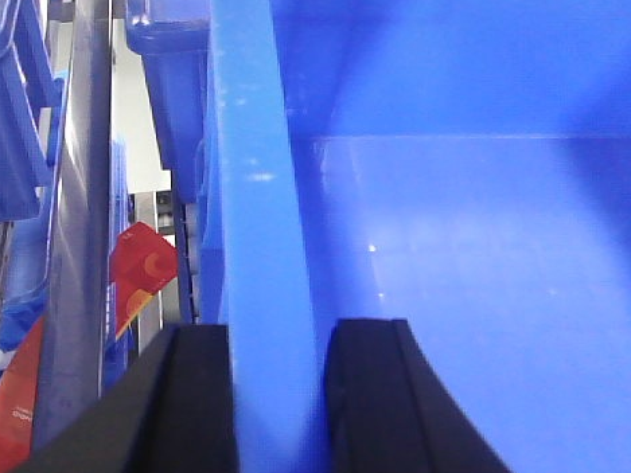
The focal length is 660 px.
Pick the nearer of the bin at pixel (x=254, y=149) and point (x=351, y=461). Answer in a sentence. Answer: Point (x=351, y=461) is closer to the camera.
point (x=96, y=226) vs point (x=331, y=233), which is further away
Answer in a sentence. Answer: I'd go with point (x=96, y=226).
Roughly how much farther back than point (x=365, y=113) is point (x=96, y=207)? Tell me briefly. Answer: Approximately 137 millimetres.
dist the bin at pixel (x=254, y=149) to point (x=454, y=23)? Tell me briefly. Answer: Somewhere around 183 millimetres.
does the camera sit more than 150 millimetres from point (x=501, y=8)
Answer yes or no. Answer: Yes.
distance from camera to point (x=454, y=23)? Tell me briefly. Answer: Depth: 297 millimetres.
Measure point (x=331, y=233) to point (x=365, y=113), straight line. Answer in a sentence. Answer: I get 69 millimetres.
Measure point (x=351, y=461) to point (x=501, y=8), straight line. Tell me briefly. Answer: Straight line: 257 millimetres.
